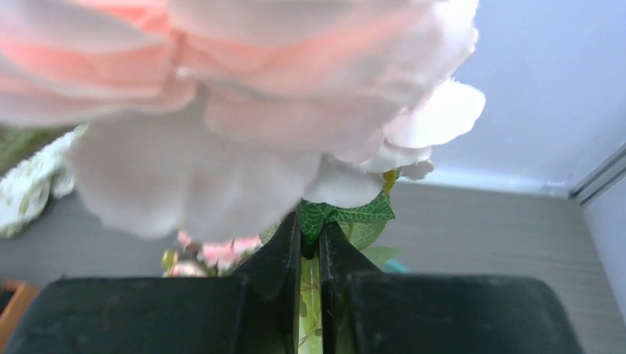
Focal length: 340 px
Input: Estimate the camera's range to the spot at pixel (557, 87). Use cm. Round it.
Output: 50 cm or so.
Input: Find the distance between the spot at pixel (258, 347) and the spot at pixel (543, 261). Use cm. Round it.
Output: Roughly 70 cm in a straight line.
Input: Taking 70 cm as the threshold, is the spot at pixel (549, 19) beyond it from the camera? Yes or no?
Output: No.
Input: Which object, the spot at pixel (543, 261) or the spot at pixel (609, 35), has more distance to the camera?
Output: The spot at pixel (543, 261).
Input: Is the spot at pixel (495, 342) more than 5 cm from where the picture was taken? Yes or no?
Output: No.
Input: From this vantage point, how far off is the spot at pixel (197, 285)? Use cm. Round it.
Output: Around 3 cm.
